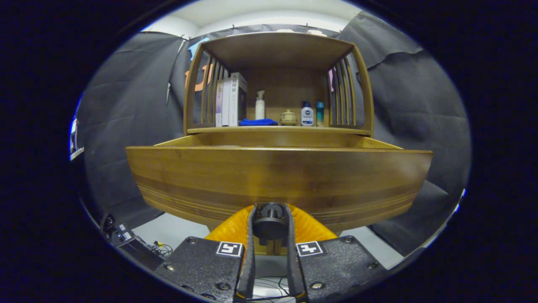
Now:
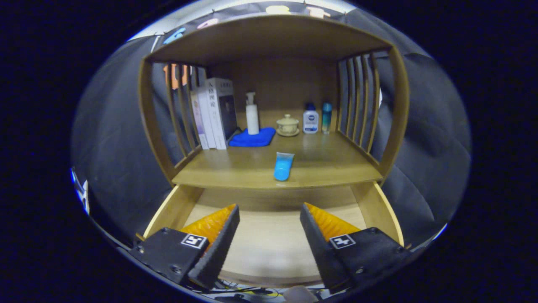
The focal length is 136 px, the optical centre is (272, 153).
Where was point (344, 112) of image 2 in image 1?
[333, 108]
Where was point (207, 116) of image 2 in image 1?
[227, 98]
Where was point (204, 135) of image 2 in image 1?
[220, 114]
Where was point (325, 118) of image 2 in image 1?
[319, 114]
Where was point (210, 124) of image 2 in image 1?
[228, 105]
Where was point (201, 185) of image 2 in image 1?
[215, 130]
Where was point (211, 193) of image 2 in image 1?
hidden
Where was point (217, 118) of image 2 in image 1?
[235, 101]
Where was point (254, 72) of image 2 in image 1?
[265, 78]
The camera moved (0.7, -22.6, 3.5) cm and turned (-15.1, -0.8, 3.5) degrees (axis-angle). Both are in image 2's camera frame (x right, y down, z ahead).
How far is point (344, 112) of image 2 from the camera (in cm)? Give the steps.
Same point in image 1: (333, 108)
Lens distortion: too large to triangulate
Depth by eye ~ 44.2 cm
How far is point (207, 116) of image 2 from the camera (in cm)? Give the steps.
Same point in image 1: (227, 98)
Lens distortion: too large to triangulate
Depth by eye ~ 36.9 cm
